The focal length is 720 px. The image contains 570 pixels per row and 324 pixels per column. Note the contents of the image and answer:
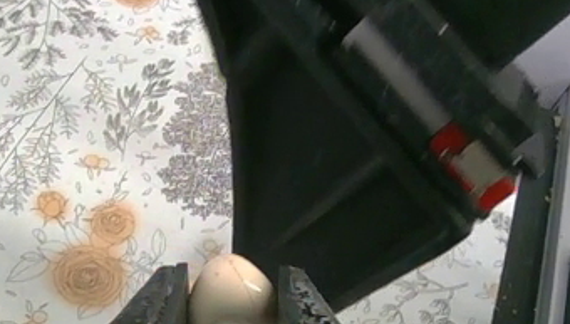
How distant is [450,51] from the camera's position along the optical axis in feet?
0.472

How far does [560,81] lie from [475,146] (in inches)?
23.54

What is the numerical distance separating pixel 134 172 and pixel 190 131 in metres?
0.057

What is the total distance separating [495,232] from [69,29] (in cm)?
35.1

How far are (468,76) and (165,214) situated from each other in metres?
0.334

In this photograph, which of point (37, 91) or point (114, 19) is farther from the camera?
point (114, 19)

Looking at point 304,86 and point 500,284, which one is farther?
point 500,284

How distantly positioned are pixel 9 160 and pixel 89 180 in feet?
0.172

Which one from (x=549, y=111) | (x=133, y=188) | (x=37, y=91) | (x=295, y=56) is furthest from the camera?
(x=549, y=111)

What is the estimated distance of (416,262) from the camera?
16.7 centimetres

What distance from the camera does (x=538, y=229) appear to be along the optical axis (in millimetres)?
547

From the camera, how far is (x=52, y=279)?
15.79 inches

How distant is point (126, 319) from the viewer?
10.8 centimetres

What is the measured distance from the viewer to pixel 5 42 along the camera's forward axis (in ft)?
1.704

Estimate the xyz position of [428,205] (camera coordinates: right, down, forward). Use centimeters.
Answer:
(3.1, 1.0, 15.8)

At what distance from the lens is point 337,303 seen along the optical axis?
0.185m

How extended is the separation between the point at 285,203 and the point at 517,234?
1.281ft

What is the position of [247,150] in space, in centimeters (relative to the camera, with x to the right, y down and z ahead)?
(-1.0, -0.3, 18.3)

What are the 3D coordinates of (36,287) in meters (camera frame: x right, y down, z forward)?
(-0.140, 0.071, 0.395)

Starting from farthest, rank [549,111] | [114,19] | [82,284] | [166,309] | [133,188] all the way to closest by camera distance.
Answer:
1. [549,111]
2. [114,19]
3. [133,188]
4. [82,284]
5. [166,309]

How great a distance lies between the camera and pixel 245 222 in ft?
0.626

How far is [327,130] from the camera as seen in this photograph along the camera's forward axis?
0.176 metres

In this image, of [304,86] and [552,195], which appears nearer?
[304,86]
